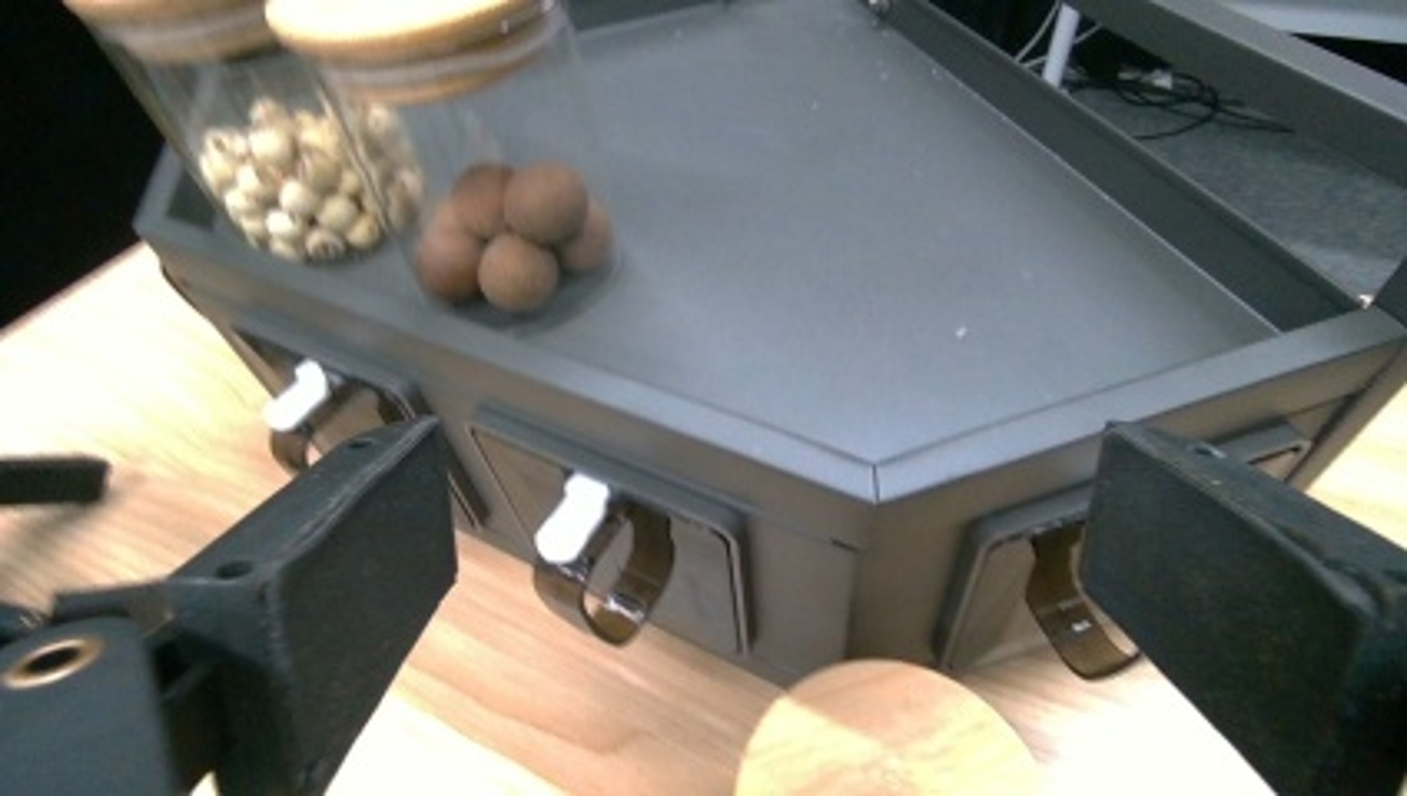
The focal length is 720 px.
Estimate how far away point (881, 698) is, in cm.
16.7
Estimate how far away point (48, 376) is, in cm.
40.8
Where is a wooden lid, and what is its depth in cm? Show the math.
Location: (881, 734)
Endpoints: (754, 728), (1010, 728)
Span in the image = 1010 - 754 = 256 px
Physical span ≈ 5.7 cm
Depth = focal length · physical span / span in the image = 720 · 5.7 / 256 = 16.0 cm
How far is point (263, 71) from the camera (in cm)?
19.4
